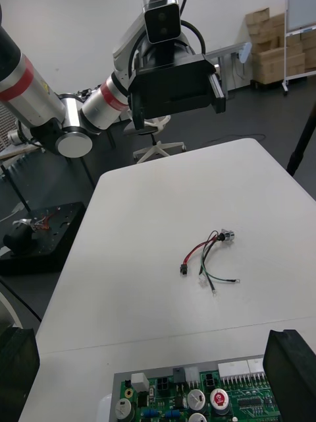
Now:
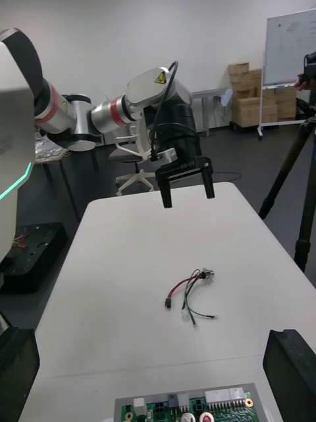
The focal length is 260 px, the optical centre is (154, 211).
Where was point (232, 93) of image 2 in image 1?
[251, 47]
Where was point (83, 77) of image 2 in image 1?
[91, 51]
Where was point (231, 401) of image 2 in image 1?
[251, 374]
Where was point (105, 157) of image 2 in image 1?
[121, 133]
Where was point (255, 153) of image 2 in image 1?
[281, 111]
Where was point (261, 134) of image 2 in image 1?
[286, 90]
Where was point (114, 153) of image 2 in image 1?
[128, 127]
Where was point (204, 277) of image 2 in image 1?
[223, 239]
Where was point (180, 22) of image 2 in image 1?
out of view
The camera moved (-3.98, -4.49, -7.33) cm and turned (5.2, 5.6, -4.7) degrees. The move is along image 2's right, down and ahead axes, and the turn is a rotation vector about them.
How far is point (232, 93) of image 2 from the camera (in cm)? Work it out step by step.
Match in image 1: (251, 47)
Lens distortion: small
Without the rotation = (251, 47) rotated by (-5.2, -5.6, 4.7) degrees = (230, 89)
Disparity in y = 89 − 93 = -4 px, too small to triangulate
Estimated depth ≈ 482.6 cm
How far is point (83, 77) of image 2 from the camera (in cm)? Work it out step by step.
Match in image 1: (91, 51)
Lens distortion: small
Without the rotation = (91, 51) rotated by (-5.2, -5.6, 4.7) degrees = (80, 73)
Disparity in y = 73 − 77 = -4 px, too small to triangulate
Estimated depth ≈ 469.5 cm
